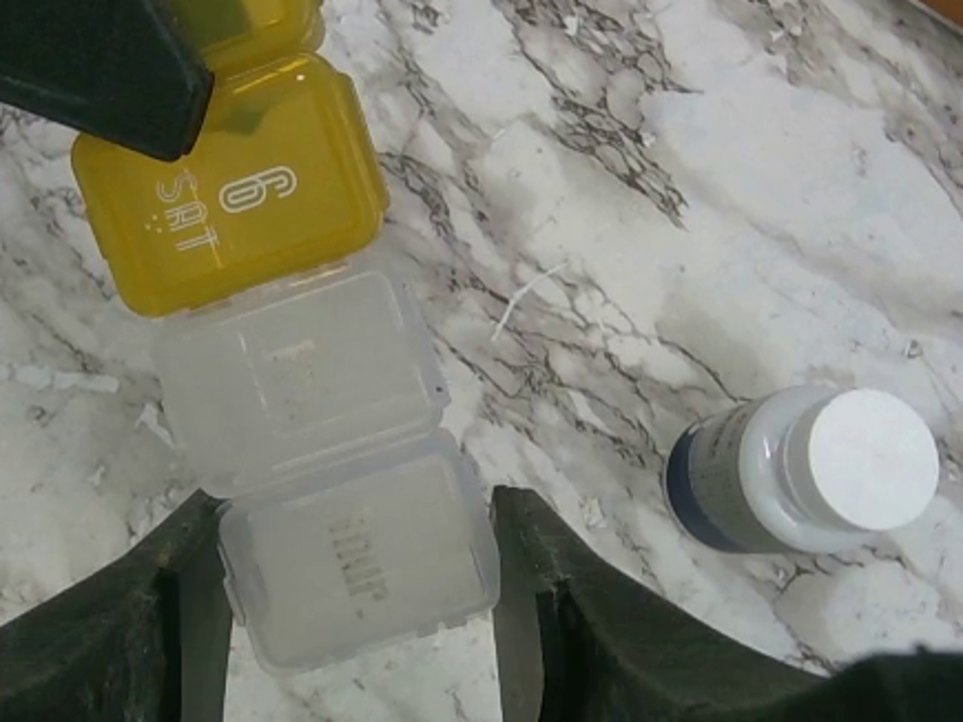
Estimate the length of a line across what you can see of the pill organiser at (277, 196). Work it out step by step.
Actual size ≈ 4.2 cm
Edge pixels: (96, 232), (368, 138)
Size in pixels = √((368 - 96)² + (232 - 138)²) = 288 px
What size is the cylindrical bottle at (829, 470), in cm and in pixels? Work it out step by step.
Actual size ≈ 8.7 cm
Edge pixels: (667, 470), (937, 470)
Size in pixels = 937 - 667 = 270 px
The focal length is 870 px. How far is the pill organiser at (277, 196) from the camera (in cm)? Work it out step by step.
Depth = focal length × actual size / size in pixels = 870 × 4.2 / 288 = 12.7 cm
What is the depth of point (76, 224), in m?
0.310
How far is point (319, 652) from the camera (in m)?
0.129
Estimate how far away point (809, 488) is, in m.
0.231
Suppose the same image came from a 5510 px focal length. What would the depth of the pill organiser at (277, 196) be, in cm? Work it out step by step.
Depth = focal length × actual size / size in pixels = 5510 × 4.2 / 288 = 80.4 cm
